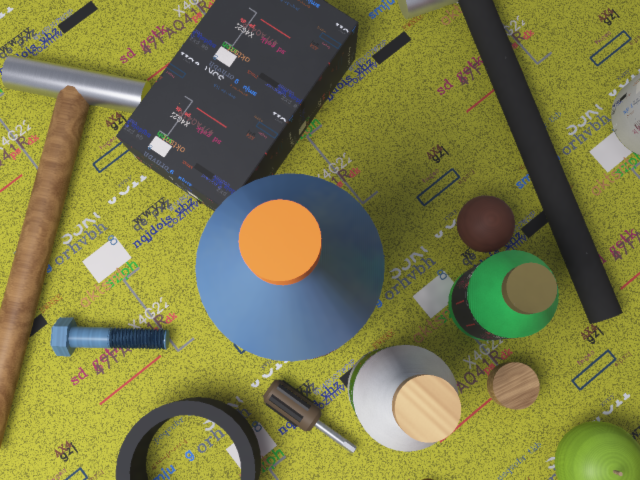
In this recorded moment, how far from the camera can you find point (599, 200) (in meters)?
0.594

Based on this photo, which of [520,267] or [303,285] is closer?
[303,285]

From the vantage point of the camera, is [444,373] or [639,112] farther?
[639,112]

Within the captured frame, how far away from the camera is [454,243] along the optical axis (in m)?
0.590

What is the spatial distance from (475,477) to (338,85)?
1.047 feet

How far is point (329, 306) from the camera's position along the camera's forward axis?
1.052ft

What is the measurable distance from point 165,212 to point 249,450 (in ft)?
0.641

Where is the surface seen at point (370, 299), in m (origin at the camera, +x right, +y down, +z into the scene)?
(0.023, 0.027, 0.345)

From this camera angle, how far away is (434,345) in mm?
578

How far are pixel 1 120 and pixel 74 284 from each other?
0.480 ft

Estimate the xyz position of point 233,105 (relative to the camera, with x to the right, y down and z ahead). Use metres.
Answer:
(-0.061, -0.094, 0.535)

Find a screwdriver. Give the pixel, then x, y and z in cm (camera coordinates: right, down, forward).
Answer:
(300, 411), at (-1.4, 12.4, 55.1)

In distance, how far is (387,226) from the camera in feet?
1.944

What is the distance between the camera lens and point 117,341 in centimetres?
56.2

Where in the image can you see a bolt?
[103,337]

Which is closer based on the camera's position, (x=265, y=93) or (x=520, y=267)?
(x=520, y=267)

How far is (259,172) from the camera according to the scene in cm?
54.6

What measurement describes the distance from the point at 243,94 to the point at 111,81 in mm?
118

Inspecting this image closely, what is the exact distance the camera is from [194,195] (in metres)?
0.574
